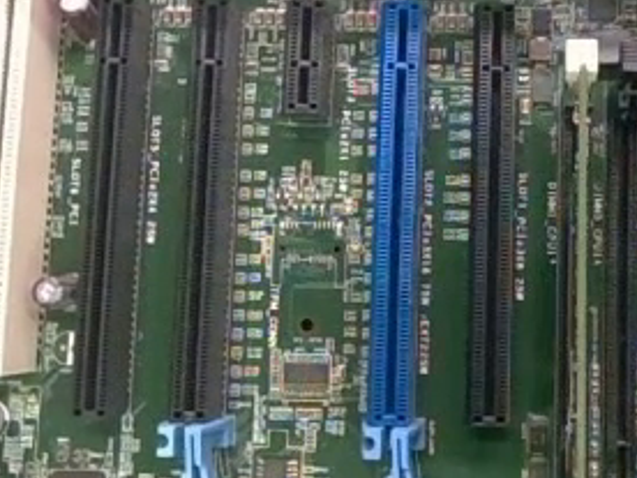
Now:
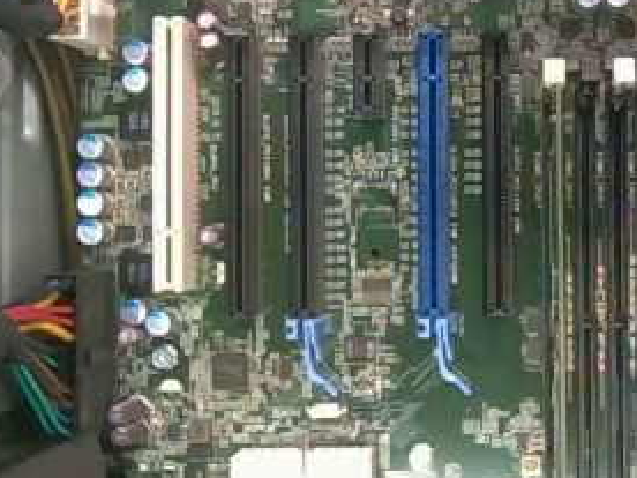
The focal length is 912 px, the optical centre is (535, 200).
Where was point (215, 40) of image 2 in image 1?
[84, 2]
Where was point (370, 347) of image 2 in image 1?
[292, 469]
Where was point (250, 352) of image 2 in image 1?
[109, 471]
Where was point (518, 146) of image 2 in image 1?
[524, 173]
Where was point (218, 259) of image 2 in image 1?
[69, 328]
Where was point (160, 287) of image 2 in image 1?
out of view
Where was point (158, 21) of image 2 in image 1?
out of view
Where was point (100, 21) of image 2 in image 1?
out of view
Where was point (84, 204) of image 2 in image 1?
out of view
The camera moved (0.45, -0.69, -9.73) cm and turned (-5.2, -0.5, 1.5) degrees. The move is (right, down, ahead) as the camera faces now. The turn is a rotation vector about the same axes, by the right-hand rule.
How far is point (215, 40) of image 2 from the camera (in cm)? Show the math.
Same point in image 1: (84, 2)
Lens distortion: small
Corrected for the turn = (84, 2) rotated by (5.2, 0.5, -1.5) degrees = (77, -73)
Disparity in x = 77 − 215 = -138 px
Pixels from centre = 77 − 535 = -458 px
Depth = (focal length × move right − pixels from centre × move ahead) / disparity = (912 × 0.45 − (-458) × (-9.73)) / (-138) = (410.4 − 4456.34) / (-138) = -4045.94 / (-138) = 29.3 cm
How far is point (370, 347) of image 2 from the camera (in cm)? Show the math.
Same point in image 1: (292, 469)
Lens distortion: small
Corrected for the turn = (292, 469) rotated by (5.2, 0.5, -1.5) degrees = (312, 387)
Disparity in x = 312 − 370 = -58 px
Pixels from centre = 312 − 535 = -223 px
Depth = (focal length × move right − pixels from centre × move ahead) / disparity = (912 × 0.45 − (-223) × (-9.73)) / (-58) = (410.4 − 2169.79) / (-58) = -1759.39 / (-58) = 30.3 cm
